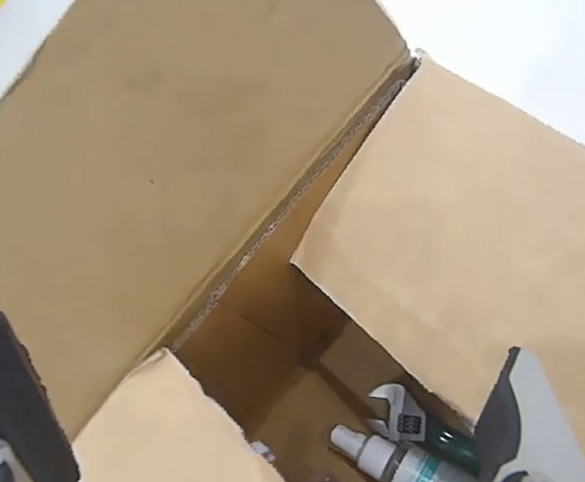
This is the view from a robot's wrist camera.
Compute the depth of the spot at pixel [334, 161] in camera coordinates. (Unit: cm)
25.2 centimetres
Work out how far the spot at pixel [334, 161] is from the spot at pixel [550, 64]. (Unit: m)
0.254 metres
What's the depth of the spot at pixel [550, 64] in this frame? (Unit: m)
0.405 metres
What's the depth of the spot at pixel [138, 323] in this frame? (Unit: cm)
23.3 centimetres
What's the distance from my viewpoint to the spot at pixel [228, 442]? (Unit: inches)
8.1 inches
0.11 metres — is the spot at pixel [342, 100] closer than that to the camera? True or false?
false
